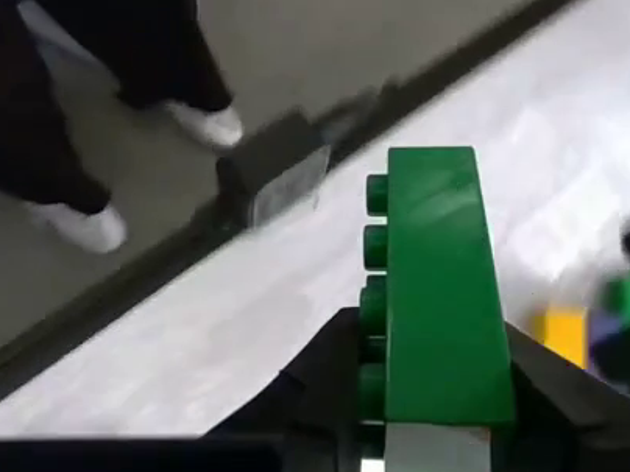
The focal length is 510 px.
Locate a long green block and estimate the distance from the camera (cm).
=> column 438, row 282, 9 cm
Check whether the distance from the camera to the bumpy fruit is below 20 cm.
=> No bumpy fruit in view, so I can't say.
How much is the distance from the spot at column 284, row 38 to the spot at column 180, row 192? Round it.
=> Approximately 41 cm.
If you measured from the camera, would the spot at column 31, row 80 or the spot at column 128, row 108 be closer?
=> The spot at column 31, row 80.
